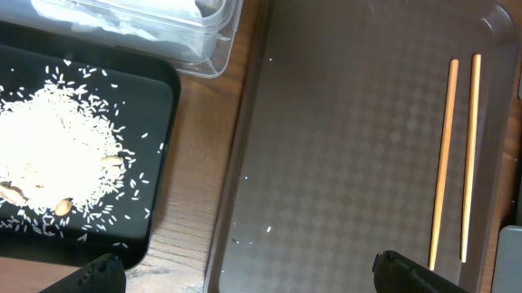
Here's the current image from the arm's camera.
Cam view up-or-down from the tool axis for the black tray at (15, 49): up
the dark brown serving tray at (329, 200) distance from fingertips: 0.24 m
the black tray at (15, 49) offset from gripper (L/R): left by 0.22 m
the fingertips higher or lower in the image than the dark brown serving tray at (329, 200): lower
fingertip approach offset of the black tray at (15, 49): 0.22 m
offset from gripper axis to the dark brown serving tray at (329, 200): right by 0.09 m, down by 0.10 m
